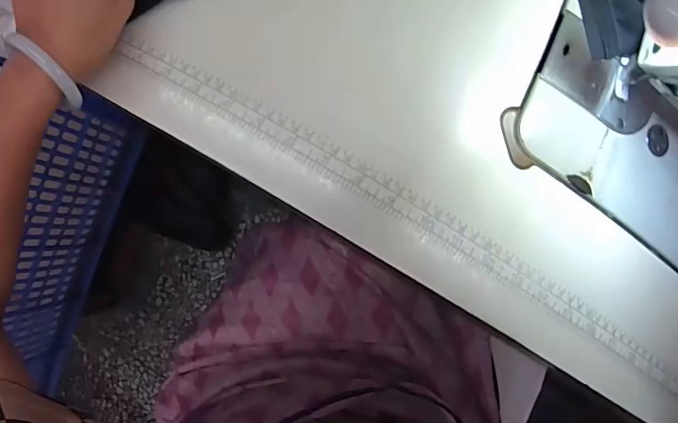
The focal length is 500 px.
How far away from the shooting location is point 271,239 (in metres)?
0.561

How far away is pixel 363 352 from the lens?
49.2cm

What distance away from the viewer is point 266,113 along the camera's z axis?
33.1 cm

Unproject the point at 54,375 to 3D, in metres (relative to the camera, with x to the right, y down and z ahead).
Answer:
(-0.481, 0.295, 0.733)

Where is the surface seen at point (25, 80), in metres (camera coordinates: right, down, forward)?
(-0.188, -0.081, 0.253)

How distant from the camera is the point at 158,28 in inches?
12.89

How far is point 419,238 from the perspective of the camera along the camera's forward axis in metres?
0.331

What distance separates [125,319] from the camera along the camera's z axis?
42.61 inches

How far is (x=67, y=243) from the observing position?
0.638 meters

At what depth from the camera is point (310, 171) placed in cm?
33.0

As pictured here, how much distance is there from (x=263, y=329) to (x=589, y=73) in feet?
1.278

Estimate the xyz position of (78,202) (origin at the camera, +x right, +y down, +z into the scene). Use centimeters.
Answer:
(-36.0, -1.1, 62.8)

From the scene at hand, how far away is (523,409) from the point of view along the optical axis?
54.0 cm
